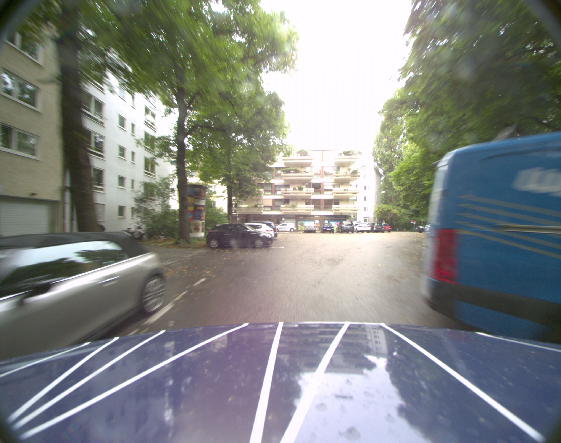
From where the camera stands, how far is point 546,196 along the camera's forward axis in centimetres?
171

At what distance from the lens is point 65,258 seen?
7.31 feet

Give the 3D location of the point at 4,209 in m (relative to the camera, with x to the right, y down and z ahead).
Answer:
(-14.49, -0.77, 10.32)

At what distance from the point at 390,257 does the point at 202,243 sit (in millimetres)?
11537

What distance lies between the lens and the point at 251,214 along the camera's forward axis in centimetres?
3498

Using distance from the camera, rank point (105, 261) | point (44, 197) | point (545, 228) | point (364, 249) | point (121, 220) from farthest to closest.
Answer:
point (121, 220), point (44, 197), point (364, 249), point (105, 261), point (545, 228)

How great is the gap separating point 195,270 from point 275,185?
28811mm

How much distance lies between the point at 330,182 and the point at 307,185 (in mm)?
5785

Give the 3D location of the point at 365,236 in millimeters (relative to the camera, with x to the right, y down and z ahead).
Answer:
(8322, 1323, 19629)

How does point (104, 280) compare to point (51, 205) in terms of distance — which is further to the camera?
point (51, 205)

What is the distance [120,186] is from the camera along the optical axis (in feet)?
56.7

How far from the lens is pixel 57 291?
2.42 meters

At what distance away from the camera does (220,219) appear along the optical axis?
18212mm

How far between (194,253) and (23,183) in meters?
10.2

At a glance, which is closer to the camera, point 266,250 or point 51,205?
point 266,250

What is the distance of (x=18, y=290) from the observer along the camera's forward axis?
8.01 ft

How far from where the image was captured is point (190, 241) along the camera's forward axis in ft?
39.4

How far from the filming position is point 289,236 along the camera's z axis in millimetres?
20966

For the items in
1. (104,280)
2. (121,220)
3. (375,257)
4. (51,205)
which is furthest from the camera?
(121,220)

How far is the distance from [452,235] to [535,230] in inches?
21.6

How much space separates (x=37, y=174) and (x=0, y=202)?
6.85 feet

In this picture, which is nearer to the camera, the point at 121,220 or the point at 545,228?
the point at 545,228

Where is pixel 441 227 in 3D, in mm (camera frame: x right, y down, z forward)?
(1678, 39, 2065)
